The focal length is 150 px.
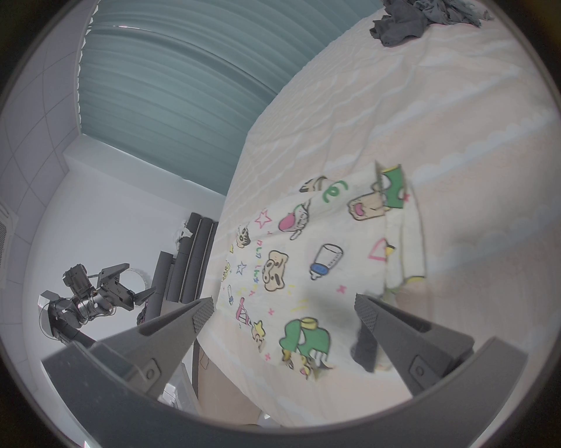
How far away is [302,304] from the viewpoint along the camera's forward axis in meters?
0.127

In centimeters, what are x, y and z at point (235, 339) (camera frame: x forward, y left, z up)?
(23.3, 8.2, -21.3)

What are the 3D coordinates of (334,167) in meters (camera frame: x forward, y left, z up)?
(0.198, -0.076, 0.079)

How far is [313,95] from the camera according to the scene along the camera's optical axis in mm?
368

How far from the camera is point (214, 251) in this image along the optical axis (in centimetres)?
58.9

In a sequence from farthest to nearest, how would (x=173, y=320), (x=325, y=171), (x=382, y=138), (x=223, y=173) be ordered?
(x=223, y=173) → (x=325, y=171) → (x=382, y=138) → (x=173, y=320)

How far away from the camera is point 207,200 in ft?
7.035

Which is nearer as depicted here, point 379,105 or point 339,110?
point 379,105

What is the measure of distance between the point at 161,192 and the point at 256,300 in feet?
7.480

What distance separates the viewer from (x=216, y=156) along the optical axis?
1.737 metres

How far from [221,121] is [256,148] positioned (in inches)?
44.34

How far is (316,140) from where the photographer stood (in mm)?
261

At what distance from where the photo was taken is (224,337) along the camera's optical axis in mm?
268

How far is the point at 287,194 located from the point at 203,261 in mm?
1889

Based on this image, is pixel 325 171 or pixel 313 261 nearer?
pixel 313 261

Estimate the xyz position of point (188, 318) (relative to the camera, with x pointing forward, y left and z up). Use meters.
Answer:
(0.062, 0.047, -0.048)

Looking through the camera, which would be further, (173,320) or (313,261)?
(313,261)

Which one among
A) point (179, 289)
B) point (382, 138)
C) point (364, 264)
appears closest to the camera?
point (364, 264)

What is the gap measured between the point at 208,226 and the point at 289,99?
75.20 inches

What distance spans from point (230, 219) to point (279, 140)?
0.320 metres

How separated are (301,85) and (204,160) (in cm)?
166.1

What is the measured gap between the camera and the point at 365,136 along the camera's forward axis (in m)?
0.164

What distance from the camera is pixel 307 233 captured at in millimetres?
155
